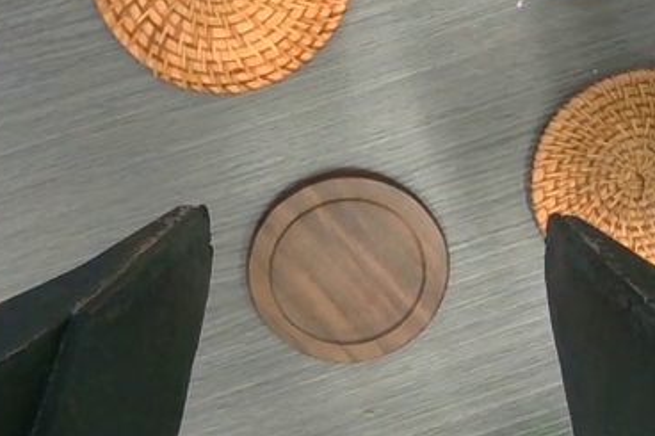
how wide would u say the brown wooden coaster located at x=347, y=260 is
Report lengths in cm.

The brown wooden coaster located at x=347, y=260 is roughly 8.9 cm across.

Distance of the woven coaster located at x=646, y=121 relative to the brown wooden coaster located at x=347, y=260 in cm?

The Euclidean distance from the brown wooden coaster located at x=347, y=260 to the woven coaster located at x=646, y=121 measures 14.7 cm.

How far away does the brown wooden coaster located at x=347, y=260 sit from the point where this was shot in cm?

Looking through the camera, the brown wooden coaster located at x=347, y=260 is about 34.4 cm away.

